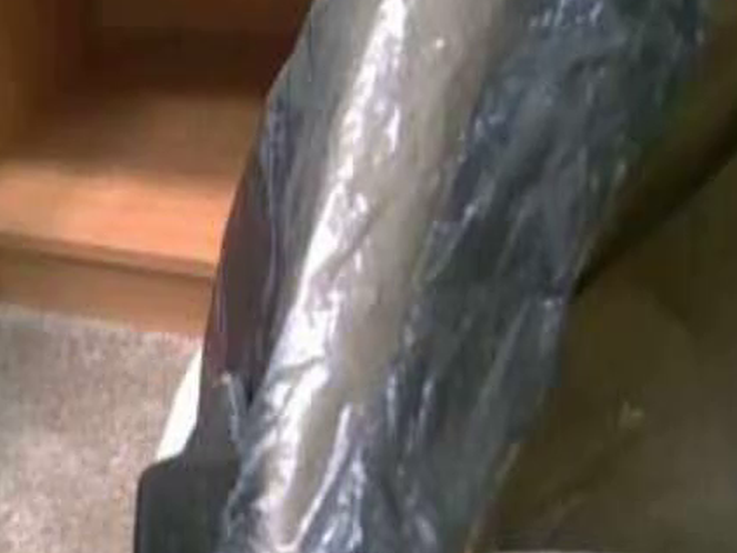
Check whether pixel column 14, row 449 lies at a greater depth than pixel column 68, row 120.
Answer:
No
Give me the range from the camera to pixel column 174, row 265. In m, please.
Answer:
0.713 m
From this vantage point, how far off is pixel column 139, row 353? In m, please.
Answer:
0.742 m
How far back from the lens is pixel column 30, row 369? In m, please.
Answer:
0.725 m
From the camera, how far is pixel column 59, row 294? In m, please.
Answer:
0.765 m
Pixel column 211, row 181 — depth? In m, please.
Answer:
0.779 m
